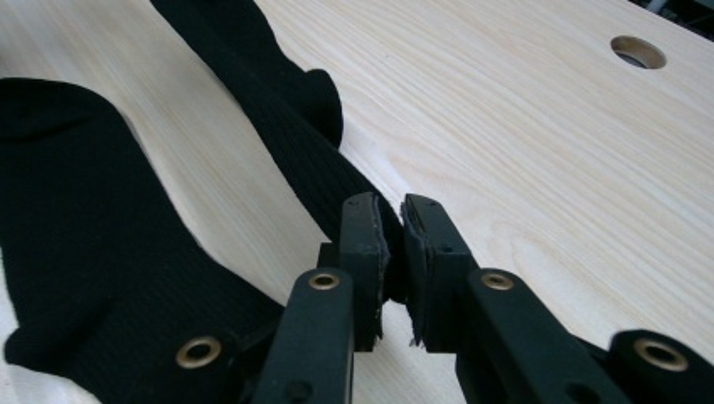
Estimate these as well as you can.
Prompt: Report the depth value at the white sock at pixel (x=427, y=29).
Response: No white sock in view.

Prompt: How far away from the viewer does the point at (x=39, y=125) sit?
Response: 0.221 m.

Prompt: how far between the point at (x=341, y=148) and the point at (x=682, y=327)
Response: 0.216 m.

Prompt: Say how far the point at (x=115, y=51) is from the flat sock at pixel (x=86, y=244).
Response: 0.163 m.

